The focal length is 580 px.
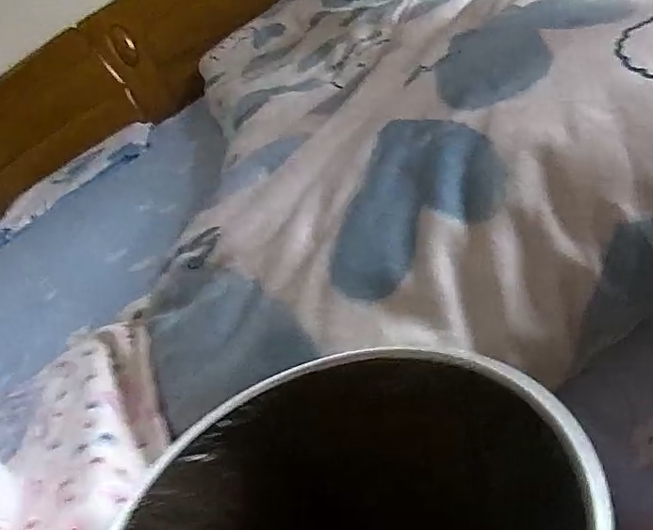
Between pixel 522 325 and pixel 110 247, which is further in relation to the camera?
pixel 110 247

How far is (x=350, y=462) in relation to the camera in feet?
0.868

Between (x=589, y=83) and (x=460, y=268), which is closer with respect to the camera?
(x=460, y=268)

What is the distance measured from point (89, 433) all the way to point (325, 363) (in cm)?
17.8

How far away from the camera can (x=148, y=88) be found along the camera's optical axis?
7.059ft

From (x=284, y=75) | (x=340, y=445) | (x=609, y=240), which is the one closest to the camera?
(x=340, y=445)

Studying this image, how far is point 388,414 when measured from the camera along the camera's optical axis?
0.833ft

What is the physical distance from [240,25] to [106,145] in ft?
2.225

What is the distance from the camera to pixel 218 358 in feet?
1.129

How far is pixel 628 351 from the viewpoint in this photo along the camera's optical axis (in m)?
0.368

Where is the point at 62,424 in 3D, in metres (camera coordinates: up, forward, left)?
(-0.102, 0.364, 0.185)

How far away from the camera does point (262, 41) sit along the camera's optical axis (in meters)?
1.849

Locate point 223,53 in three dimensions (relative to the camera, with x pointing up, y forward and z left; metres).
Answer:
(0.765, 1.940, 0.351)

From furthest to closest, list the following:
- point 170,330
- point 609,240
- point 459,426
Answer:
point 170,330 → point 609,240 → point 459,426

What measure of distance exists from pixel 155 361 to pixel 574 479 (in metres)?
0.290

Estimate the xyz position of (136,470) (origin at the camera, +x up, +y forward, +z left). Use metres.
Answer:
(-0.118, 0.318, 0.115)

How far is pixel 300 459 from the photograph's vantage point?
0.874 feet

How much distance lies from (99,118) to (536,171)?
217.8cm

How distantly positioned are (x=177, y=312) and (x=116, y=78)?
79.91 inches

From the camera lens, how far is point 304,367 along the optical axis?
0.862 ft

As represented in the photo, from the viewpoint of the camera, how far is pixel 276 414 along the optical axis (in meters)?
0.264

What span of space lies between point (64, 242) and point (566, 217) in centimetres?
123.5

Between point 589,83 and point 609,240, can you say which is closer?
point 609,240
